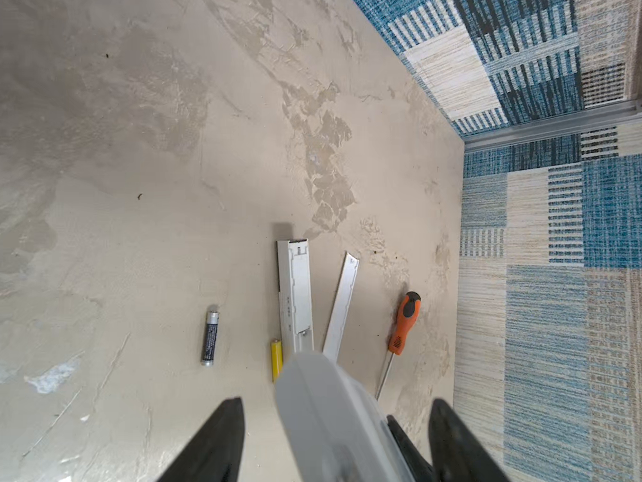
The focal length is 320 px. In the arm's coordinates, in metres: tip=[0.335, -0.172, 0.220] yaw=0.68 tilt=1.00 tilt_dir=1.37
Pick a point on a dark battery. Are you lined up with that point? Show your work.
Dark battery: at (211, 313)
Going straight down, the gripper lands at: (103, 332)
Offset right in the image ≈ 0.076 m
Offset up in the image ≈ 0.005 m
Image right, in the arm's axes = (cos(yaw), sin(yaw)) = (cos(0.68), sin(0.68)) = (0.778, 0.629)
Image up, in the arm's axes = (-sin(yaw), cos(yaw)) = (-0.629, 0.778)
Move = offset right · image right + offset up · image up = 0.076 · (0.778, 0.629) + 0.005 · (-0.629, 0.778) = (0.056, 0.052) m
New position = tip + move = (0.335, -0.172) + (0.056, 0.052) = (0.391, -0.120) m
Distance to move = √(0.056² + 0.052²) = 0.076 m
Lined up (within 0.02 m)? 0.076 ≥ 0.02, so no
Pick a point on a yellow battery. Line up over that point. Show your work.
Yellow battery: at (274, 343)
Going straight down, the gripper lands at: (103, 332)
Offset right in the image ≈ 0.148 m
Offset up in the image ≈ -0.030 m
Image right, in the arm's axes = (cos(yaw), sin(yaw)) = (cos(0.68), sin(0.68)) = (0.778, 0.629)
Image up, in the arm's axes = (-sin(yaw), cos(yaw)) = (-0.629, 0.778)
Move = offset right · image right + offset up · image up = 0.148 · (0.778, 0.629) + (-0.030) · (-0.629, 0.778) = (0.134, 0.070) m
New position = tip + move = (0.335, -0.172) + (0.134, 0.070) = (0.469, -0.102) m
Distance to move = √(0.134² + 0.070²) = 0.151 m
Lined up before the move (within 0.02 m)? 0.151 ≥ 0.02, so no
